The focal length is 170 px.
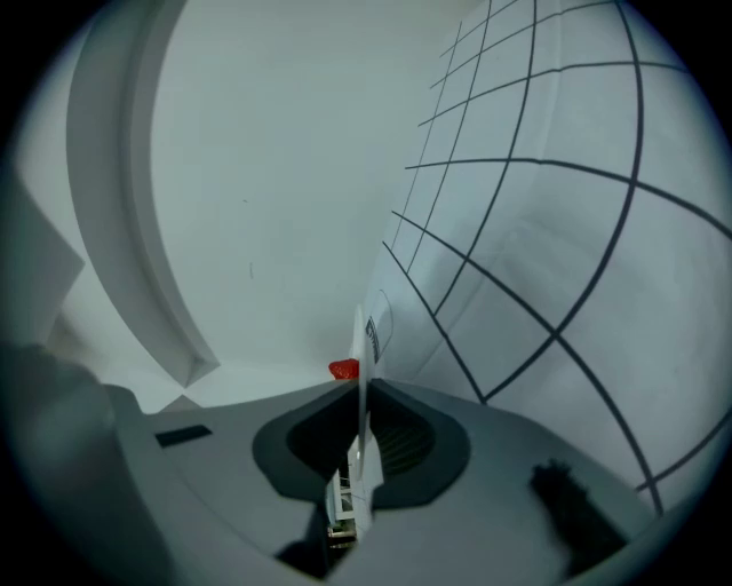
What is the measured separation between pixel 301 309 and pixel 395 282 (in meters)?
0.366

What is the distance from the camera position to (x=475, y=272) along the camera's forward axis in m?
0.091

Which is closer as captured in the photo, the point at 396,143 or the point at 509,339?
the point at 509,339

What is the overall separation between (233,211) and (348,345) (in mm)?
531

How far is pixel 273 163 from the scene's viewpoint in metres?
0.259

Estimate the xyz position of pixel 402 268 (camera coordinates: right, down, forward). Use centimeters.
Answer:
(3.6, -2.5, 18.9)

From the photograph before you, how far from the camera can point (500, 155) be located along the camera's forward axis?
0.070 m

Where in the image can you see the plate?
[361, 339]

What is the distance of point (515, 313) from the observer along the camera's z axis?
64 mm

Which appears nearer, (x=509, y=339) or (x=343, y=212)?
(x=509, y=339)

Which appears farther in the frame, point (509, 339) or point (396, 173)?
point (396, 173)

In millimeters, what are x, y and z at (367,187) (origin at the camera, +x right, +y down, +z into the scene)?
(-3, -205, 312)

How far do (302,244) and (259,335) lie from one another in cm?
39.0

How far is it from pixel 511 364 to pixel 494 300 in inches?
1.26

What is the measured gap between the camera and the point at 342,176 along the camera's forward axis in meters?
0.295

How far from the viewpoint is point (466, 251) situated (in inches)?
3.89

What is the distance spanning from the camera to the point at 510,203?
0.222 feet

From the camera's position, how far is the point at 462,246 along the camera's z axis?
0.102 m
